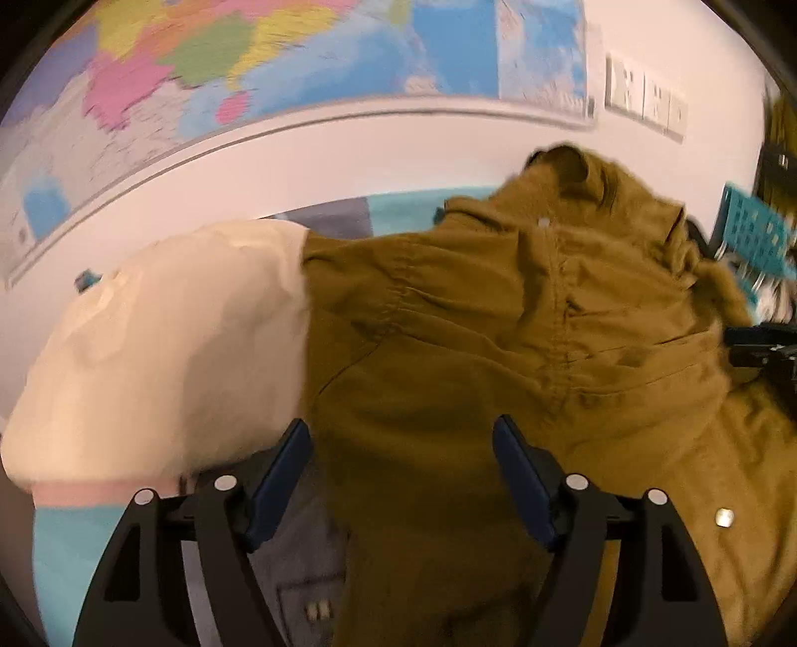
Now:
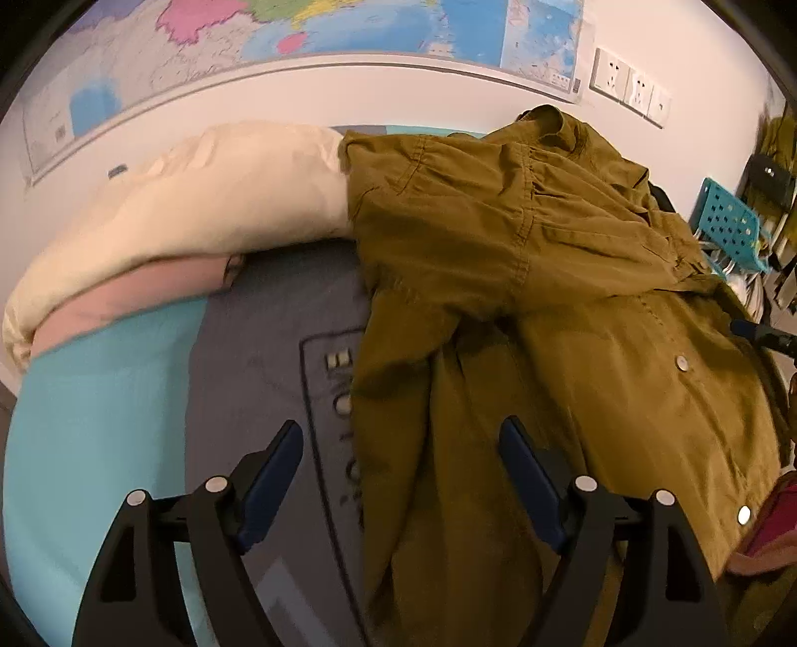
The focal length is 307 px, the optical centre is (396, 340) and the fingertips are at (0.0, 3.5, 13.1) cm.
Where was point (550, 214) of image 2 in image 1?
[589, 347]
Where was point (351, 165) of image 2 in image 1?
[312, 296]
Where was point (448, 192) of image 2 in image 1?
[446, 335]
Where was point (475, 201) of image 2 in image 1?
[485, 347]
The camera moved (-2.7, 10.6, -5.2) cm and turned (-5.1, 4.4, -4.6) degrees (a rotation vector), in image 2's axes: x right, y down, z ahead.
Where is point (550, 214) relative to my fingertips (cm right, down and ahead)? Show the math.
In image 1: (589, 347)
Lens distortion: too large to triangulate
Estimated depth ≈ 20.9 cm
Right of the camera ≈ 12.4 cm
Down from the camera ≈ -10.2 cm
Offset = (right, down, depth) - fingertips = (12.4, -10.2, 20.9) - (0.0, 3.5, 13.1) = (12.4, -13.7, 7.8) cm
Between the fingers? no
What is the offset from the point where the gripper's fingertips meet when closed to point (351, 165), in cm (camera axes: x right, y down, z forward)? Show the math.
In image 1: (312, 296)
Lens distortion: too large to triangulate
Estimated depth ≈ 22.4 cm
Right of the camera ≈ -3.8 cm
Down from the camera ≈ -14.7 cm
Offset = (right, down, depth) - fingertips = (-3.8, -14.7, 22.4) - (0.0, 3.5, 13.1) = (-3.8, -18.2, 9.3) cm
Between the fingers? no
